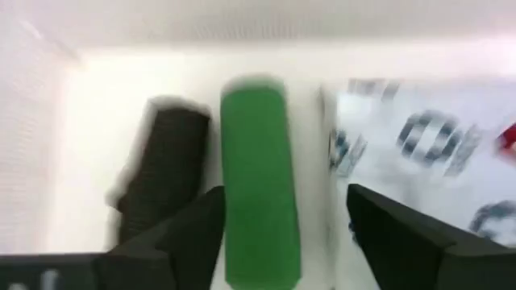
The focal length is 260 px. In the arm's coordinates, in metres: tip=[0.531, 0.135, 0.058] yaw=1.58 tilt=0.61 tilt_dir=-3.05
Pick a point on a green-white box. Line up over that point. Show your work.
Green-white box: at (258, 181)
Going straight down, the gripper lands at: (283, 195)
Offset right in the image ~ -0.012 m
Offset up in the image ~ 0.006 m
Image right, in the arm's axes = (cos(yaw), sin(yaw)) = (cos(1.58), sin(1.58)) = (-0.009, 1.000)
Image up, in the arm's axes = (-sin(yaw), cos(yaw)) = (-1.000, -0.009)
Move = offset right * image right + offset up * image up = -0.012 * (-0.009, 1.000) + 0.006 * (-1.000, -0.009) = (-0.006, -0.012) m
Goal = tip + move = (0.531, 0.135) + (-0.006, -0.012) = (0.525, 0.123) m
Length of the move = sqrt((-0.006)**2 + (-0.012)**2) = 0.013 m
Lined up before moving (within 0.02 m)? 0.013 < 0.02, so yes
